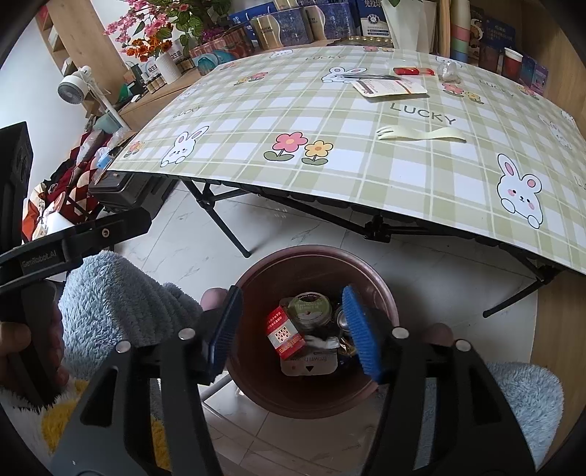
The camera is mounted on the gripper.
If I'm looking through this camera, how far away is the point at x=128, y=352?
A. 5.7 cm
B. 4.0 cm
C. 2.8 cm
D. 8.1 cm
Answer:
A.
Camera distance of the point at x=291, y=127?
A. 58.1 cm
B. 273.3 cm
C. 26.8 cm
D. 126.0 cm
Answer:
C.
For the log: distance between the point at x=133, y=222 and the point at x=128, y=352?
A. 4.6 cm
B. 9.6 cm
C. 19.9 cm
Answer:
B.
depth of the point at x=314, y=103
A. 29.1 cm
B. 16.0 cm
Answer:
A.
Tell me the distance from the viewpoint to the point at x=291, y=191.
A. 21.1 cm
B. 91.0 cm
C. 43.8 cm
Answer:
A.
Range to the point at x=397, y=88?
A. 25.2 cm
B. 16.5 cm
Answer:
A.
